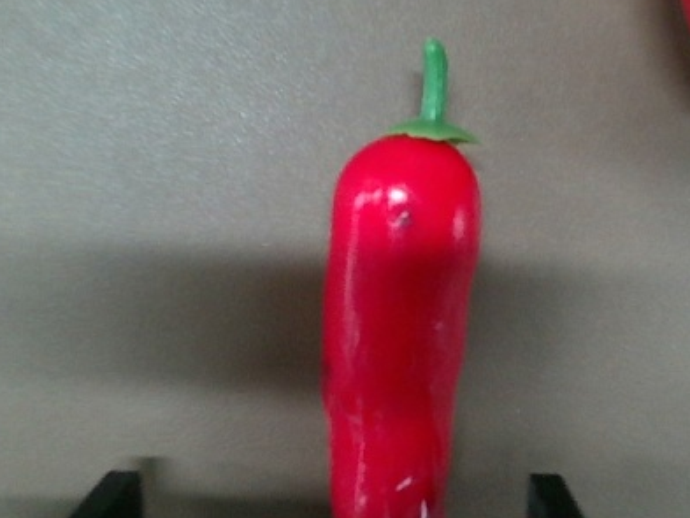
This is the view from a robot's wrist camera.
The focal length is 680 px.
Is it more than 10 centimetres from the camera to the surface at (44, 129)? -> Yes.
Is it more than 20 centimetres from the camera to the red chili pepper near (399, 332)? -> No.
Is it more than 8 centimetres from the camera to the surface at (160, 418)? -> Yes.
